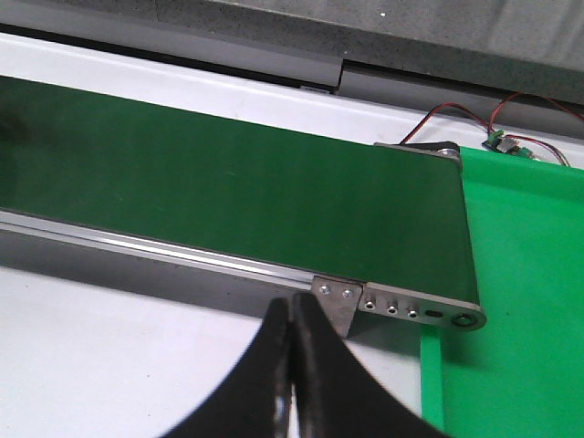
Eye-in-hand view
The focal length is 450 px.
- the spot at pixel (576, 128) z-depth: 55.3 cm.
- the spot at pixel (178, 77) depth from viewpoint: 57.0 cm.
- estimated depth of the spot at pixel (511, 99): 54.2 cm.
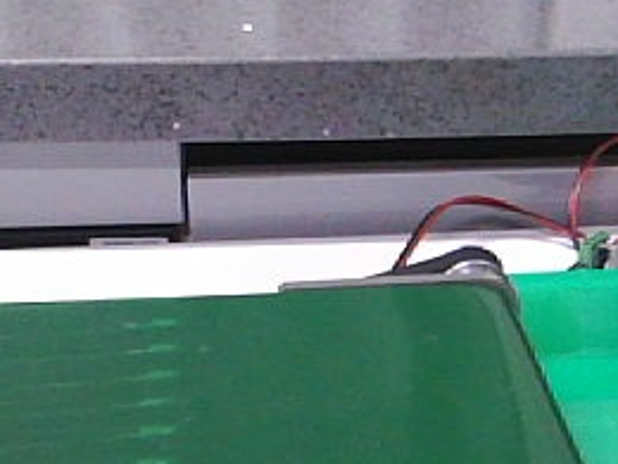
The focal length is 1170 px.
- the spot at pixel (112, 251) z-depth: 57.2 cm.
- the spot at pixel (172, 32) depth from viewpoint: 56.6 cm.
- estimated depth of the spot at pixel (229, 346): 36.0 cm.
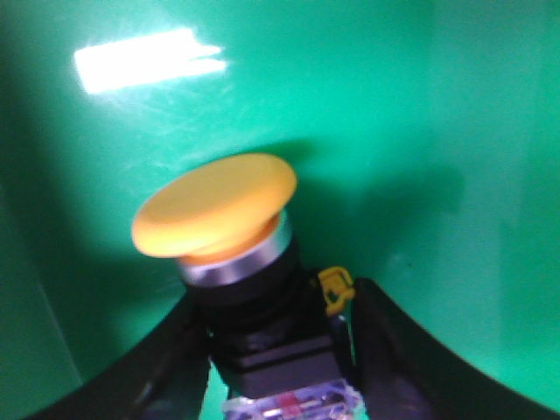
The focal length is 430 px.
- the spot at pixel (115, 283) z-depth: 13.1 cm.
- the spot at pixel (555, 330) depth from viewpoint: 14.0 cm.
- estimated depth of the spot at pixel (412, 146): 11.7 cm.
